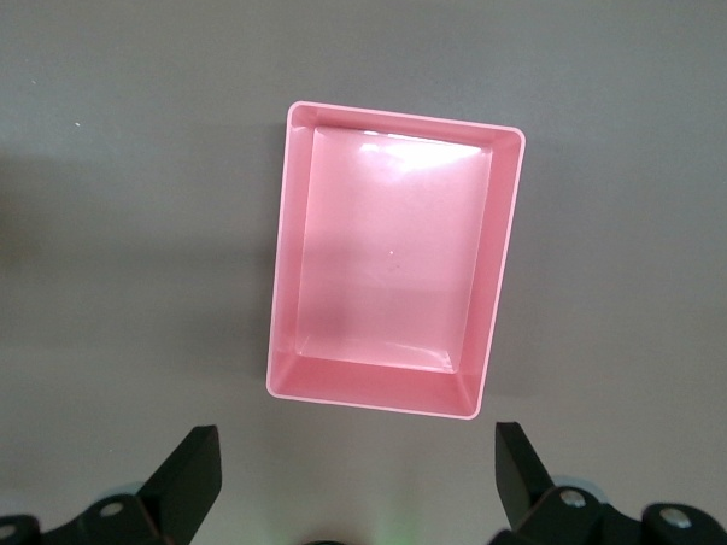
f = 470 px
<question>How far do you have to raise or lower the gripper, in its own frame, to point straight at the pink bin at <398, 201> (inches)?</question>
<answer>Go 3.3 in up.</answer>
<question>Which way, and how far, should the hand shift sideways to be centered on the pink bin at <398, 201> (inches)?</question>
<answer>From here, 1.1 in right.</answer>
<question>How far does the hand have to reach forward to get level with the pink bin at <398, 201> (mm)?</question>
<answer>About 427 mm, forward only.</answer>
